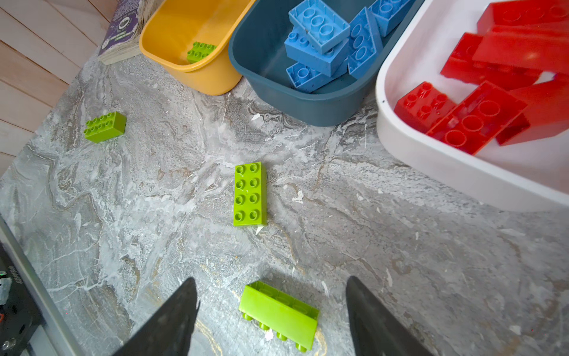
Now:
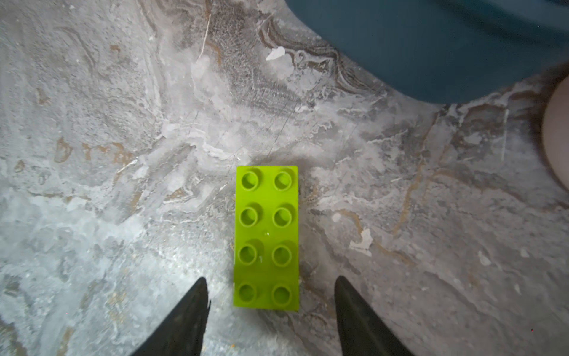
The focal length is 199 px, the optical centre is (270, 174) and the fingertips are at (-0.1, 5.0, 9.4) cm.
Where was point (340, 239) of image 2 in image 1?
[287, 197]
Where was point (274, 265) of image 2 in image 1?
[250, 203]
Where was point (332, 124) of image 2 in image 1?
[282, 143]
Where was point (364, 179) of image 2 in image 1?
[298, 167]
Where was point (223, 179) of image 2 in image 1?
[232, 176]
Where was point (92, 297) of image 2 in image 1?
[171, 241]
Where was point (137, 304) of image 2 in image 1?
[191, 242]
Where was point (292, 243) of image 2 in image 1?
[258, 193]
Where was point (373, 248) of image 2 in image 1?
[303, 199]
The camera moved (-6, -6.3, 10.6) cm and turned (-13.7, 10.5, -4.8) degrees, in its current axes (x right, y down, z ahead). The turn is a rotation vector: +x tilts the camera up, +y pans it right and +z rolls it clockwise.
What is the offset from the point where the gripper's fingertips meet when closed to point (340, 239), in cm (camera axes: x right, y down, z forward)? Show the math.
Match in image 1: (287, 197)
Lens distortion: small
Corrected for the turn = (287, 197) rotated by (13.7, -10.5, 4.8) degrees = (250, 149)
Parallax in x = 250 - 340 = -90 px
Pixels from centre = 250 - 270 = -20 px
Depth = (focal length * move right - pixels from centre * move ahead) / parallax = (199 * (-6) - (-20) * 10.6) / (-90) = (-1194 - (-212)) / (-90) = -982 / (-90) = 10.9 cm
Right of the camera: about 3.8 cm
Down from the camera: about 3.4 cm
Offset = (right, down, depth) - fingertips = (3.8, 3.4, 10.9) - (-0.1, 5.0, 9.4) = (3.9, -1.6, 1.5) cm
Is that point where the fingertips would close? no
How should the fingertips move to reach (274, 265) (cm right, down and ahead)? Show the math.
Match in image 1: (250, 203)
Lens distortion: small
Corrected for the turn = (250, 203) rotated by (13.7, -10.5, 4.8) degrees = (212, 152)
Parallax in y = 152 - 265 = -113 px
Pixels from centre = 152 - 174 = -22 px
Depth = (focal length * move down - pixels from centre * move ahead) / parallax = (199 * (-6.3) - (-22) * 10.6) / (-113) = (-1253.7 - (-233.2)) / (-113) = -1020.5 / (-113) = 9.0 cm
Right of the camera: about 0.2 cm
Down from the camera: about 3.9 cm
Offset = (right, down, depth) - fingertips = (0.2, 3.9, 9.0) - (-0.1, 5.0, 9.4) = (0.3, -1.1, -0.4) cm
Is that point where the fingertips would close? maybe
